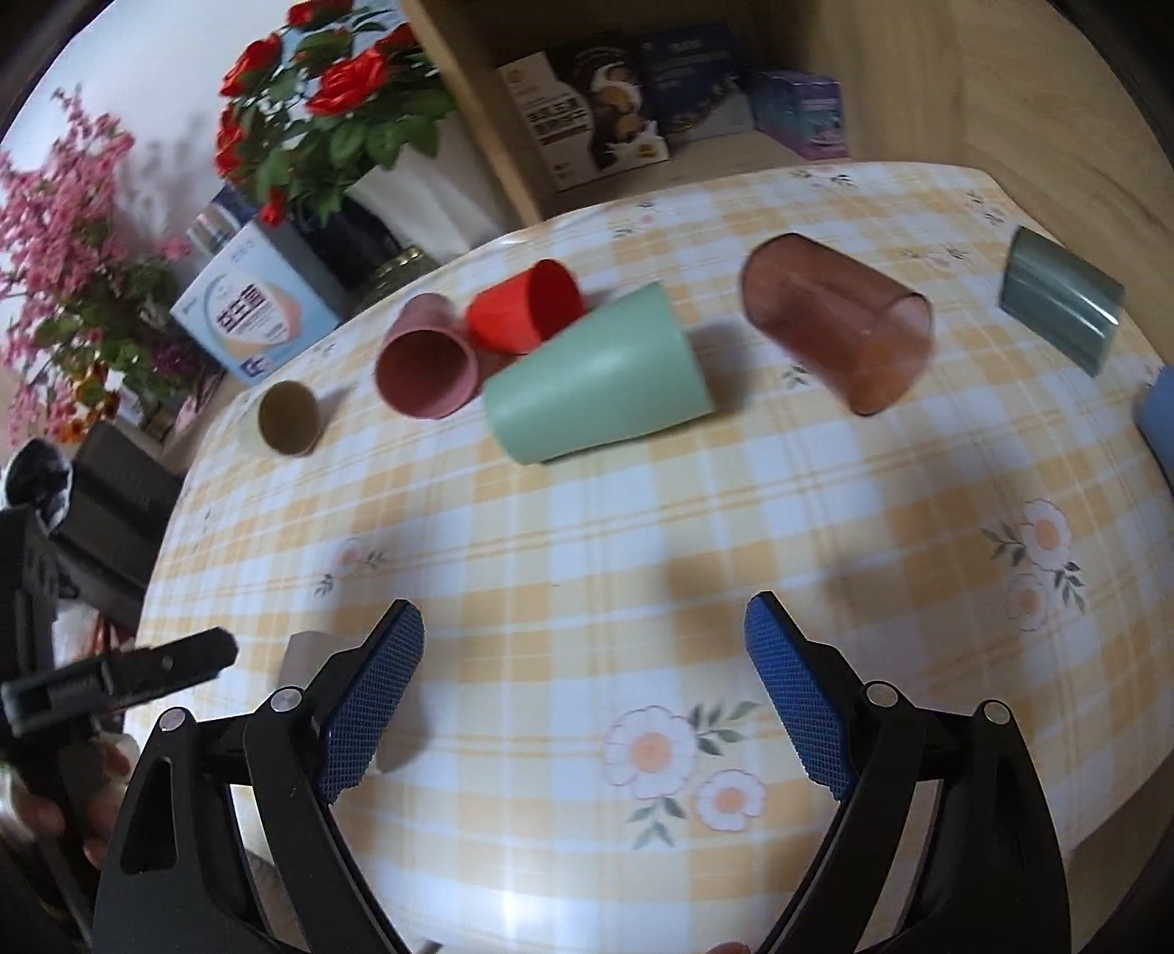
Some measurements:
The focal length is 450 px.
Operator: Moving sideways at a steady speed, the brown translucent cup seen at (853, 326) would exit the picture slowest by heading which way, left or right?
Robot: Left.
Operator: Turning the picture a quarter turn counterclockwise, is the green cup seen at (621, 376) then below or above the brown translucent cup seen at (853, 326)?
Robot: Below.
